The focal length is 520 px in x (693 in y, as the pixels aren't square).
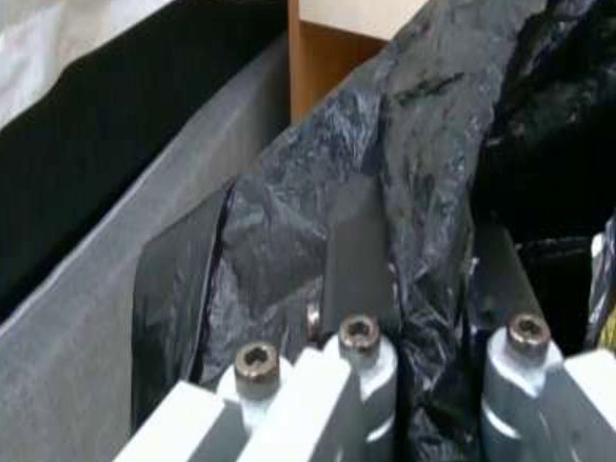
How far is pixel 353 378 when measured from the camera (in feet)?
0.283

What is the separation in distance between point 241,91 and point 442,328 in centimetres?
59.0

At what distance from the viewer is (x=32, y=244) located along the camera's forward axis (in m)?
0.427

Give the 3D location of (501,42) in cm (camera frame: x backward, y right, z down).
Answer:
(-12.3, 4.8, -3.5)

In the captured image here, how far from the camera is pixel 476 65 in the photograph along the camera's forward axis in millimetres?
120

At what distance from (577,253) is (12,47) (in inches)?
12.32

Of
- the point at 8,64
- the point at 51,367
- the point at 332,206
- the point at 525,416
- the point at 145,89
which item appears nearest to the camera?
the point at 525,416

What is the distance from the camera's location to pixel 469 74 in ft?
0.393

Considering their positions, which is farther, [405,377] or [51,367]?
[51,367]

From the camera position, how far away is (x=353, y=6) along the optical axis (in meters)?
0.531

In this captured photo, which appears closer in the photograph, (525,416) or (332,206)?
(525,416)

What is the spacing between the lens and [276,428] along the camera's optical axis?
0.077 meters

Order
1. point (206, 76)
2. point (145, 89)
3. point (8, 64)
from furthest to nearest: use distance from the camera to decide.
point (206, 76) > point (145, 89) > point (8, 64)

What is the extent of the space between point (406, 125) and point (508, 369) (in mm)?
54

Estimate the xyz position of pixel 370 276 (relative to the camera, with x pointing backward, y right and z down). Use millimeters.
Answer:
(-108, 13, 7)

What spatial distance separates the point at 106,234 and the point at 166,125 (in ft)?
0.374

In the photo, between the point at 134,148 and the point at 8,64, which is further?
the point at 134,148

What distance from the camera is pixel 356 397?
87mm

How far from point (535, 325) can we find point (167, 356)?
0.102 m

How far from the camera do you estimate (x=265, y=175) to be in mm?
155

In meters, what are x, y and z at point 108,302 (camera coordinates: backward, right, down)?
(-0.463, -0.170, 0.046)

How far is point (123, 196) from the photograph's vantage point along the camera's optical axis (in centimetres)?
50.7

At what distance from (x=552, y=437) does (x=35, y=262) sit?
436mm
